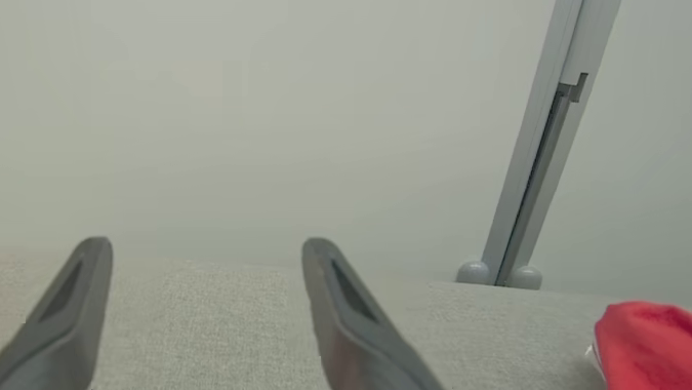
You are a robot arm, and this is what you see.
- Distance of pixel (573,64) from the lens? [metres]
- 0.668 m
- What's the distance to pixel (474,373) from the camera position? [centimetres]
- 32.4 cm
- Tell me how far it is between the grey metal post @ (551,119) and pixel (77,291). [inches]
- 27.6 in
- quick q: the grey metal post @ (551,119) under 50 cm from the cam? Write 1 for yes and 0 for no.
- 0
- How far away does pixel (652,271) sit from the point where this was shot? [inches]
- 30.7 in
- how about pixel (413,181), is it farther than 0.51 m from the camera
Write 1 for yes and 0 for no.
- 1
